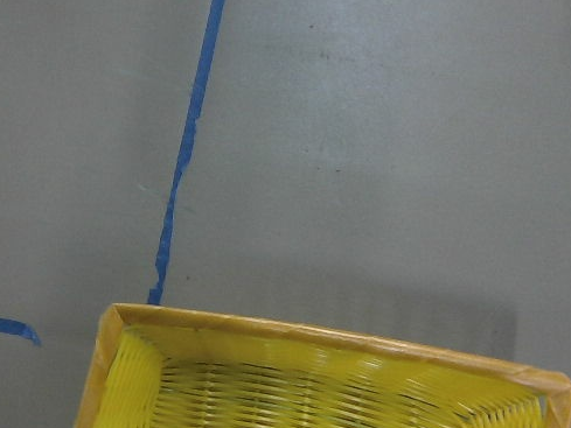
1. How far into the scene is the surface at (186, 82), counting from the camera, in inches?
16.4 inches, roughly.
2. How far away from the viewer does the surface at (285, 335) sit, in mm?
Approximately 324 millimetres.
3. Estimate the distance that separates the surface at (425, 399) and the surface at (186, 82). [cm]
That's roughly 29.1 centimetres.
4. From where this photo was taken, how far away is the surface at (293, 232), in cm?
Estimated at 40.4 centimetres.
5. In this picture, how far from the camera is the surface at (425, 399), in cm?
37.6 centimetres.
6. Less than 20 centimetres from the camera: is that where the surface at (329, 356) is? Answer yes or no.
no
